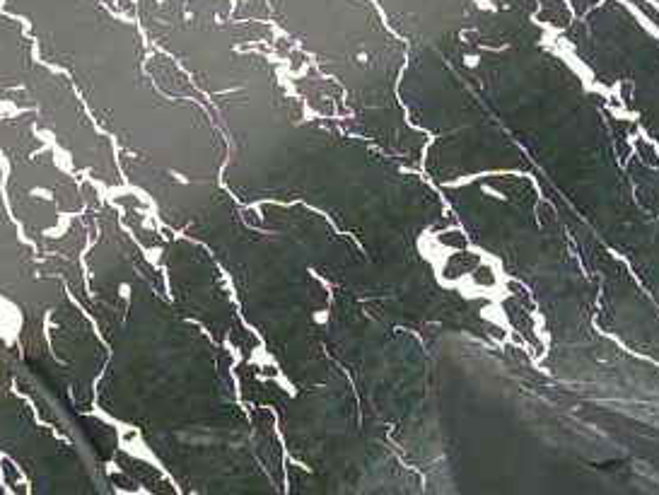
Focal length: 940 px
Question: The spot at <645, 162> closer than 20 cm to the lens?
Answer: no

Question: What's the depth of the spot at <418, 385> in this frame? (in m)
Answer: It's 0.395 m away.

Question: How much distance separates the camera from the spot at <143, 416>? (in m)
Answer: 0.402 m or so.

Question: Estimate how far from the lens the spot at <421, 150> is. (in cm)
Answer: The camera is 42.9 cm from the spot at <421, 150>.

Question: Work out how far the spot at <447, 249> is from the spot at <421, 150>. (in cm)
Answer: approx 4.8 cm

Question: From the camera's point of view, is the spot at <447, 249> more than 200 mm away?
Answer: yes

